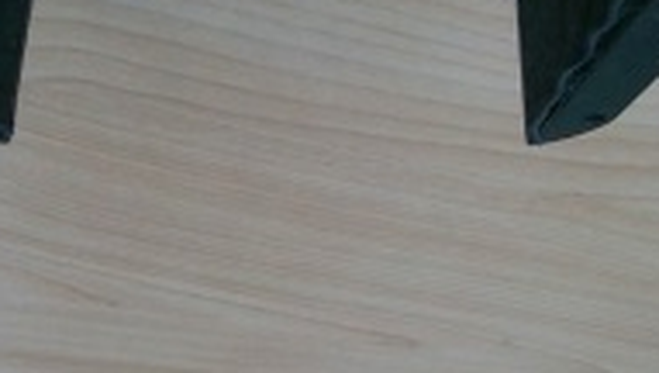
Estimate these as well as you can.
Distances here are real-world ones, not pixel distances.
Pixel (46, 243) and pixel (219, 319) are 0.069 m apart.
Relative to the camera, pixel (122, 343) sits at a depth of 0.287 m.
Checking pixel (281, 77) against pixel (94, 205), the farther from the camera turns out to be pixel (94, 205).
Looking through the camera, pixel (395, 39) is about 0.195 m away.
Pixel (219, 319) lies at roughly 0.280 m from the camera.
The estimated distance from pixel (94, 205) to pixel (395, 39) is 0.107 m.
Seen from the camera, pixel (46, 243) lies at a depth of 0.245 m.
